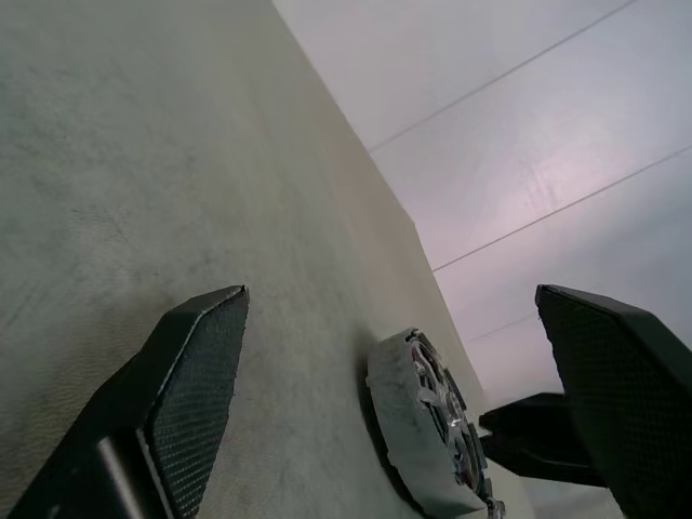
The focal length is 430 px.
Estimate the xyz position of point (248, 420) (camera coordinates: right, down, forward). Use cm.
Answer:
(-2.9, 4.7, 12.7)

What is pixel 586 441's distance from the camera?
0.282ft

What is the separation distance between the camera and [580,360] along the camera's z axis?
0.085m

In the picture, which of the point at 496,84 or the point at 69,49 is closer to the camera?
the point at 69,49

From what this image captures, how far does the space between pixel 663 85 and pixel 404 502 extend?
92.3 centimetres

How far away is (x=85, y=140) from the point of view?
114 mm

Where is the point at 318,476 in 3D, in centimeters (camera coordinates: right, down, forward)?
(-1.0, 7.5, 14.9)

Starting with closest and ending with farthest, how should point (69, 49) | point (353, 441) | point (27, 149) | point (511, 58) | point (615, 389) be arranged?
point (615, 389) < point (27, 149) < point (69, 49) < point (353, 441) < point (511, 58)

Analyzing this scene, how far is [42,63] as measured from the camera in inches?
4.42

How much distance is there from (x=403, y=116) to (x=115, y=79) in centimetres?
67.1

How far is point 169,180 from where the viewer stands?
142 mm

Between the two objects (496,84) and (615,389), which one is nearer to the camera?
(615,389)

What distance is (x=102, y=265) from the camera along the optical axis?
10.2 centimetres

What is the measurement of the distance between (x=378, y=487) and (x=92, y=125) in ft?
0.595

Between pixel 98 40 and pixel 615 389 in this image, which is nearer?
pixel 615 389

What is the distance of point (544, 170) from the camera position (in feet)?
2.849

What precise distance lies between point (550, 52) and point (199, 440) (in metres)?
0.844

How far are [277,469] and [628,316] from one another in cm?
10.5

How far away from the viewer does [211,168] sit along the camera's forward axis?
0.174m

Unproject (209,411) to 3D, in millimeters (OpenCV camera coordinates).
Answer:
(-25, 27, 77)

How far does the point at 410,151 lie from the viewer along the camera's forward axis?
80.5cm

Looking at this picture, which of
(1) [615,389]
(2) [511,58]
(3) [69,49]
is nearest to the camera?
(1) [615,389]

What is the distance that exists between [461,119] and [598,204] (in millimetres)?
417
